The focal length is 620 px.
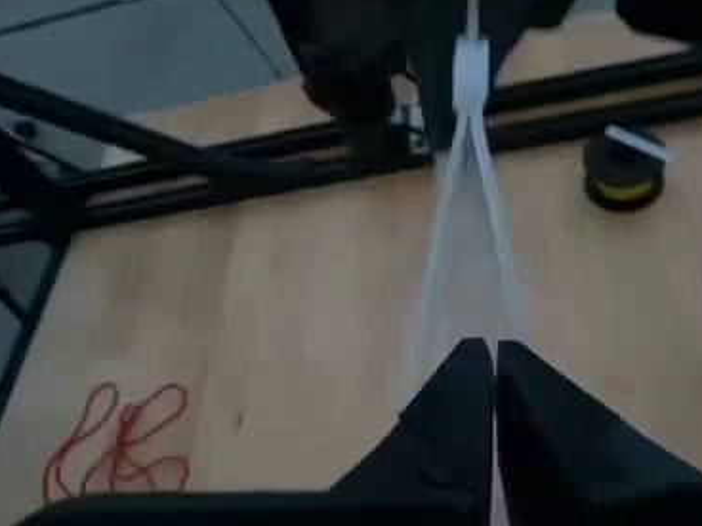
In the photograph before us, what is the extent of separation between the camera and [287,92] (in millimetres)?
747

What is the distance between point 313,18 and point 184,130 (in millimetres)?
327

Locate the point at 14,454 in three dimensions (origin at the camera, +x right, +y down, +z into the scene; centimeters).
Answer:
(-29.0, 16.7, 57.4)

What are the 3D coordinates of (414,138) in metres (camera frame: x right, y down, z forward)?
(0.064, -0.123, 0.606)

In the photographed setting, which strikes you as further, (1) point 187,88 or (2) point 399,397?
(1) point 187,88

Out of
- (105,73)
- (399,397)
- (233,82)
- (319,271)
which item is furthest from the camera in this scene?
(105,73)

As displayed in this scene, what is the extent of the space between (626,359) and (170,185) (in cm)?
50.3

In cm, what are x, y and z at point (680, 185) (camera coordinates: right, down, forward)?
(28.1, -6.6, 49.7)

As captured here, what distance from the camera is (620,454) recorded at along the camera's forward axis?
0.062 meters

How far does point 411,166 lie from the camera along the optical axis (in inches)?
24.04

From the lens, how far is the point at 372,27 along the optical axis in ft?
1.644

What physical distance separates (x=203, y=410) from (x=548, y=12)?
0.435 meters

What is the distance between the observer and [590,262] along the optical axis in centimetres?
48.5

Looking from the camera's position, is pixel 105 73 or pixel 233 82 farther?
pixel 105 73

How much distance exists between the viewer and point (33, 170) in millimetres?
670

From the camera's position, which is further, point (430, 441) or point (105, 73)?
point (105, 73)

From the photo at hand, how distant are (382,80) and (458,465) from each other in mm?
512

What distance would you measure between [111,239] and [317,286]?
0.870 feet

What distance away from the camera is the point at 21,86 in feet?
1.911

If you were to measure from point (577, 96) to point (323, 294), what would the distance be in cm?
31.2

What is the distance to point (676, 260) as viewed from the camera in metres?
0.460

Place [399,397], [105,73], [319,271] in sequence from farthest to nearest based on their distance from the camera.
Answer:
[105,73]
[319,271]
[399,397]

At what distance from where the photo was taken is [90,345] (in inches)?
24.32
